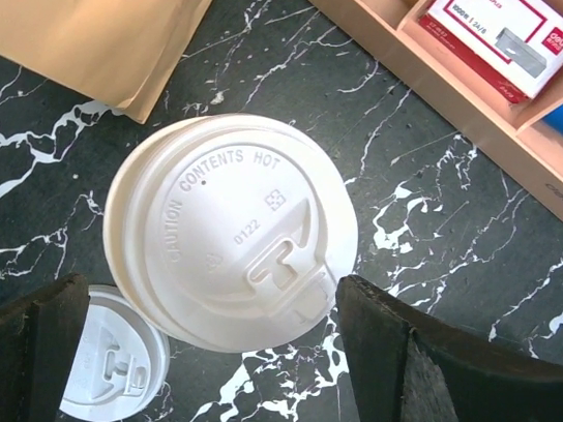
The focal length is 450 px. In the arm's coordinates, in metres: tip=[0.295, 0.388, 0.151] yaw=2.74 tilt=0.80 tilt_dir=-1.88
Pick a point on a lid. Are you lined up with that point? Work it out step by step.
Lid: at (239, 225)
Spot straight below the gripper: (213, 276)
Error right in the picture: about 0.010 m
Error up in the picture: about 0.017 m
Picture right, in the arm's axes = (cos(yaw), sin(yaw)) = (cos(2.74), sin(2.74)) = (-0.920, 0.391)
Picture up, in the arm's axes = (-sin(yaw), cos(yaw)) = (-0.391, -0.920)
Move = error right * picture right + error up * picture up = 0.010 * (-0.920, 0.391) + 0.017 * (-0.391, -0.920) = (-0.016, -0.012) m
New position = tip + move = (0.295, 0.388) + (-0.016, -0.012) = (0.279, 0.376) m
Distance to move = sqrt((-0.016)^2 + (-0.012)^2) = 0.02000 m
Lined up (within 0.02 m)? 0.02000 >= 0.02, so no
